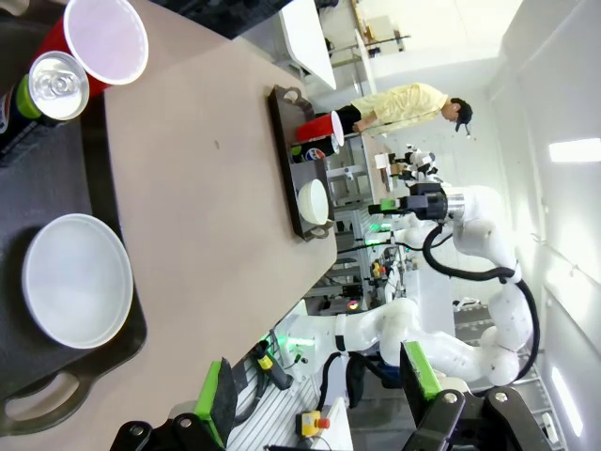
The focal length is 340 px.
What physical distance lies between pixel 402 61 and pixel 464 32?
972 mm

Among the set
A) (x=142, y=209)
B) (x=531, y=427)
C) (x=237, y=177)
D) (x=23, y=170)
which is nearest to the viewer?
(x=531, y=427)

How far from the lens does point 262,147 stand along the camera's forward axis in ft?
2.51

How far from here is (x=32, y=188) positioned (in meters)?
0.26

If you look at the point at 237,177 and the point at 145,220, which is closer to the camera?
the point at 145,220

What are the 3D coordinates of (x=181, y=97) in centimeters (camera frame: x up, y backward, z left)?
(22.6, -51.7, 18.5)

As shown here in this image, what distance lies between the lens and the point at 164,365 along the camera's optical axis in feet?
1.40

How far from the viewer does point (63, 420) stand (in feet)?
0.76

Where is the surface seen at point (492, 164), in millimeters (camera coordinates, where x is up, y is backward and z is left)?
(942, -4104, -2765)

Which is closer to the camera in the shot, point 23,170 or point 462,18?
point 23,170

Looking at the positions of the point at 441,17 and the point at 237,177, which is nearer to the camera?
the point at 237,177

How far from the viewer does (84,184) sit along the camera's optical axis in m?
0.32

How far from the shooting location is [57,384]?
0.852ft

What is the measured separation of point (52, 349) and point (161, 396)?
19.0 centimetres

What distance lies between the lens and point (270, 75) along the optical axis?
2.875 ft

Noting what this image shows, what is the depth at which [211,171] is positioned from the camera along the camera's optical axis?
22.84 inches

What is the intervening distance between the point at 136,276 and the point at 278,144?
0.54 m

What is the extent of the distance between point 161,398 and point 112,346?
12.6 cm

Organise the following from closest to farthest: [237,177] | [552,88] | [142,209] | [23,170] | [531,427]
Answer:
[531,427] → [23,170] → [142,209] → [237,177] → [552,88]

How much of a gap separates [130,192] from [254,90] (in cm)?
47.4

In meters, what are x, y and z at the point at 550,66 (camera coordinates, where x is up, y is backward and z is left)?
(1.714, -2.469, -2.653)

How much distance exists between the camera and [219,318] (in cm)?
54.8

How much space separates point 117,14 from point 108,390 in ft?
1.33
